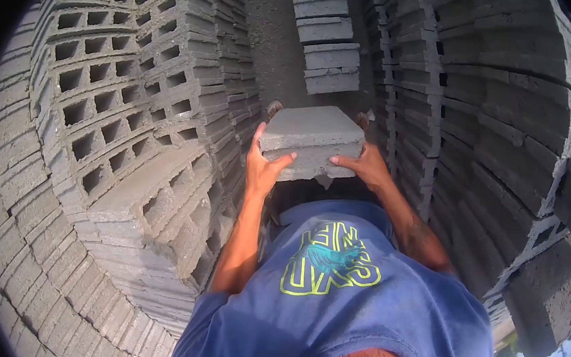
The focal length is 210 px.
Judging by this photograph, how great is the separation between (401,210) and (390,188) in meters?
0.048

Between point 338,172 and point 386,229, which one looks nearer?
point 338,172

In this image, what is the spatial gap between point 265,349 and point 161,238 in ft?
1.208

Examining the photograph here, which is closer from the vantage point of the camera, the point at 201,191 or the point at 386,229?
the point at 386,229

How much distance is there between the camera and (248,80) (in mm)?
1031

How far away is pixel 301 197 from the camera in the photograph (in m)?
0.615

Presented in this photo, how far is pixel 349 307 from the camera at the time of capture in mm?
168

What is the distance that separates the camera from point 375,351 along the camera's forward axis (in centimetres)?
11.7

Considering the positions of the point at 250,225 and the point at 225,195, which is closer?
the point at 250,225

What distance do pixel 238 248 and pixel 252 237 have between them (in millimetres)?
36

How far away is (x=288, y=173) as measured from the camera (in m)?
0.427

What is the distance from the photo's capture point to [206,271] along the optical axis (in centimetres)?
51.8

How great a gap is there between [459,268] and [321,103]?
103.9cm

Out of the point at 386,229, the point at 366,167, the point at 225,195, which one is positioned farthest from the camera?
the point at 225,195

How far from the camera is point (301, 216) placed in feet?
1.798

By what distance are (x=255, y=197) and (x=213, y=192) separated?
11.81 inches

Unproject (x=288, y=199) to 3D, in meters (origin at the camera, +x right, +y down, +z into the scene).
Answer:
(0.009, 0.061, 0.619)

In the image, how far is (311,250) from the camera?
0.931 feet

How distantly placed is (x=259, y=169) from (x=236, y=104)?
59.6 cm

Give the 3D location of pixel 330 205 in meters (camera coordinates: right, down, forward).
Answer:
(0.120, 0.073, 0.560)

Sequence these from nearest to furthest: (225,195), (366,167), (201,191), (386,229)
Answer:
1. (366,167)
2. (386,229)
3. (201,191)
4. (225,195)

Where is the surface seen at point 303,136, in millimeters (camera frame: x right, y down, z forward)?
(33, -78, 391)

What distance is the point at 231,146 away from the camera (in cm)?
81.3
